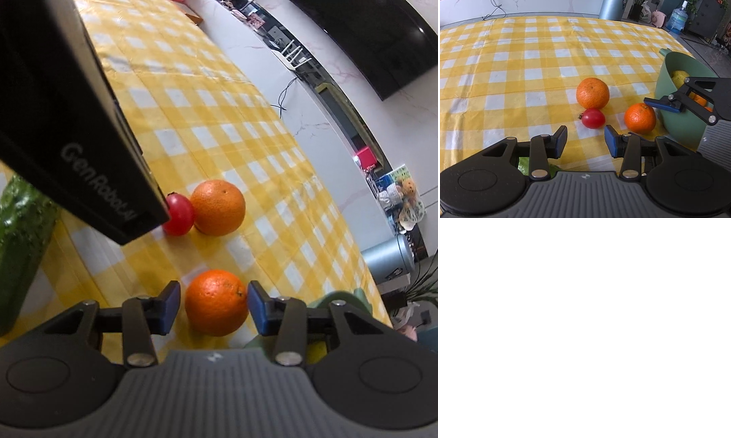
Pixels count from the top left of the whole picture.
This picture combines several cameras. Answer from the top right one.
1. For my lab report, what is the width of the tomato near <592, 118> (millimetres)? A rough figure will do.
29
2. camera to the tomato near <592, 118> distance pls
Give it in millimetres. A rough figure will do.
194
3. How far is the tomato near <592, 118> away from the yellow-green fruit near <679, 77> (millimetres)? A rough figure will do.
181
